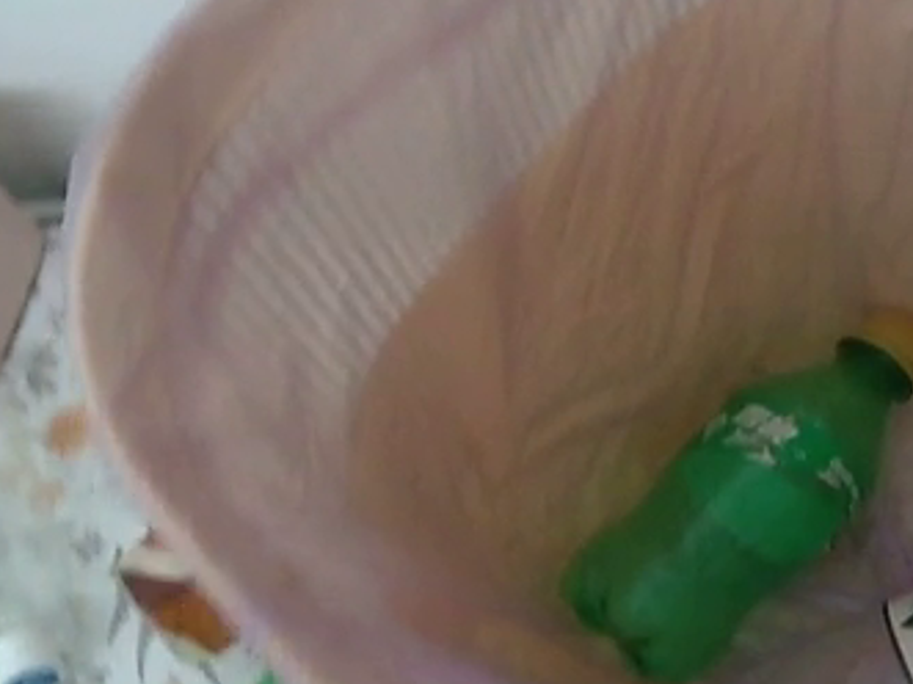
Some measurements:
Were the photo reflected across its horizontal midline, where would the bin at <279, 395> end up, right or left?
Left.

In standard image coordinates, is the x value of the green bottle at <735, 519> greater than half the image width?
Yes.

